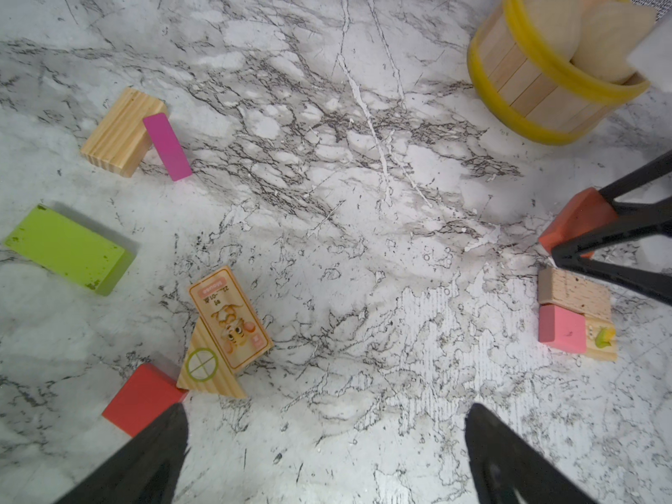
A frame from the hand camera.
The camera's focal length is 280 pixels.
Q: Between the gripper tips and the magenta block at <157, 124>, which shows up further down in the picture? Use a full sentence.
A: The gripper tips are further down in the picture.
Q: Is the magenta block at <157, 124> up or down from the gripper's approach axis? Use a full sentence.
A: In the gripper frame, pointing straight at the magenta block at <157, 124> requires the gripper to move up.
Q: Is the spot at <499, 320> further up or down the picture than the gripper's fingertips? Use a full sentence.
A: In the picture, the spot at <499, 320> appears further up.
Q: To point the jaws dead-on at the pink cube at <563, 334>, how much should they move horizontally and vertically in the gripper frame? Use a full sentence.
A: In the end effector's frame, pointing the fingers straight at the pink cube at <563, 334> calls for a shift of 0.194 meters to the right and 0.065 meters down.
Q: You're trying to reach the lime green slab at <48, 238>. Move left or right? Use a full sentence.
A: Aligning the TCP with the lime green slab at <48, 238> requires a shift to the left.
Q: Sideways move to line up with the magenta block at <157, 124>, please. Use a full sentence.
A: The side offset from the fingertips to the magenta block at <157, 124> works out to 0.110 meters to the left.
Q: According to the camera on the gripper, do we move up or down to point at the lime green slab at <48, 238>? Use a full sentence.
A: To face the lime green slab at <48, 238> head-on, the arm should shift in its camera frame up.
